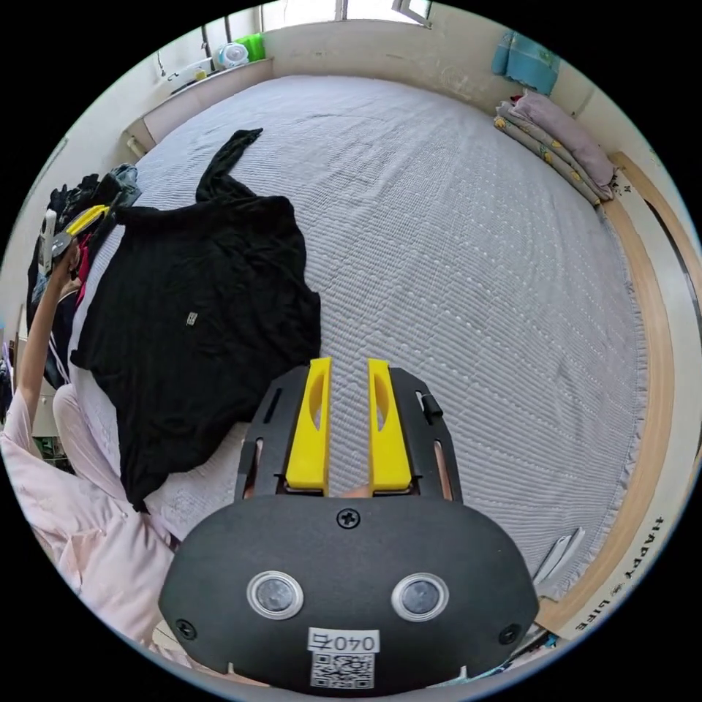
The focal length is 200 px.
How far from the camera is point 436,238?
27.1 centimetres

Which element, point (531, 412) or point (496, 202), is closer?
point (531, 412)

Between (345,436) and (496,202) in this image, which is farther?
(496,202)

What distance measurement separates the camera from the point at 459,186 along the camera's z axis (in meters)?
0.296

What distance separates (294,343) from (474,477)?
29.3cm

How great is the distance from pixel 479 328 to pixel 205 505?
0.473 m

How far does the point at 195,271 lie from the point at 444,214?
1.368 feet

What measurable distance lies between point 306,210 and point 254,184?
0.153 metres

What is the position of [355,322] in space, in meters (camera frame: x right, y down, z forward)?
(0.003, -0.044, 0.248)

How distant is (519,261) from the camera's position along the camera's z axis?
0.895 ft

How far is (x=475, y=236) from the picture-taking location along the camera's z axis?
0.275 metres

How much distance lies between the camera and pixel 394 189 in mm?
288

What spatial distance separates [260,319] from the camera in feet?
0.767

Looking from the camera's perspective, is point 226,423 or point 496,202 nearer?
point 226,423

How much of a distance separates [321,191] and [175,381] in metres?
0.379

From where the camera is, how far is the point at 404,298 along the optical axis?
254 mm

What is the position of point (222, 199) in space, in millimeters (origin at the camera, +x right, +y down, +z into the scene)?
(-221, -271, 242)

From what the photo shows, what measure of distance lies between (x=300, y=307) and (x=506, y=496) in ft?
1.310

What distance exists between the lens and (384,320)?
0.248 meters

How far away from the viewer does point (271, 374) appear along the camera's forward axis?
0.225 metres

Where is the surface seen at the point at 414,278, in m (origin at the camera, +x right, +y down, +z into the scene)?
(0.086, -0.108, 0.258)
